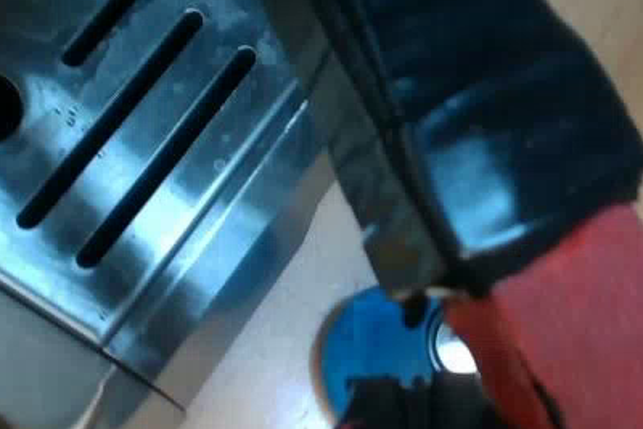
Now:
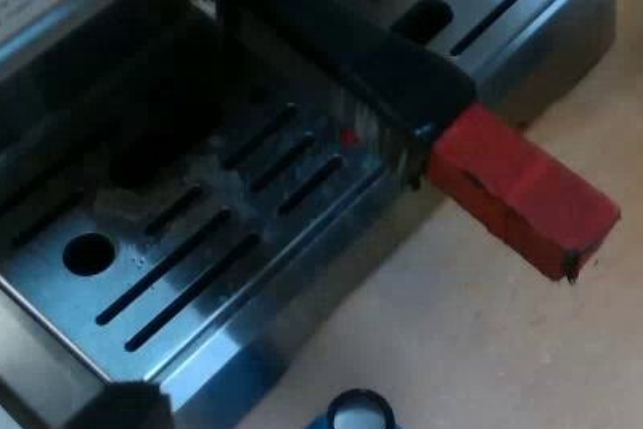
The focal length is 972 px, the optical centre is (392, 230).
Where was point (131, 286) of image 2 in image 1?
[63, 158]
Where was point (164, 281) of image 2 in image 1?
[119, 144]
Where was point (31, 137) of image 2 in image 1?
out of view
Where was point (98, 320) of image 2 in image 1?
[22, 221]
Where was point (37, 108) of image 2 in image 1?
out of view
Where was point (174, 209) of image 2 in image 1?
[107, 18]
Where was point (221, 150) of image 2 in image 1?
out of view
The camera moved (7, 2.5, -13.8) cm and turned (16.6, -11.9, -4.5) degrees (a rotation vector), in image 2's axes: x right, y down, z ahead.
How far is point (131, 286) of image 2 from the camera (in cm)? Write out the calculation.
Match in image 1: (63, 158)
Lens distortion: small
With the camera's turn undone = (63, 158) rotated by (-16.6, 11.9, 4.5) degrees = (269, 423)
Disparity in x = 269 - 131 = 138 px
Pixels from centre = 269 - 392 = -123 px
Depth = (focal length · move right - pixels from centre · move ahead) / disparity = (972 · 7 - (-123) · (-13.8)) / 138 = (6804 - 1697.4) / 138 = 5106.6 / 138 = 37.0 cm
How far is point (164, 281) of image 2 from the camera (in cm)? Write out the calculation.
Match in image 1: (119, 144)
Lens distortion: small
With the camera's turn undone = (119, 144) rotated by (-16.6, 11.9, 4.5) degrees = (323, 414)
Disparity in x = 323 - 164 = 159 px
Pixels from centre = 323 - 392 = -69 px
Depth = (focal length · move right - pixels from centre · move ahead) / disparity = (972 · 7 - (-69) · (-13.8)) / 159 = (6804 - 952.2) / 159 = 5851.8 / 159 = 36.8 cm
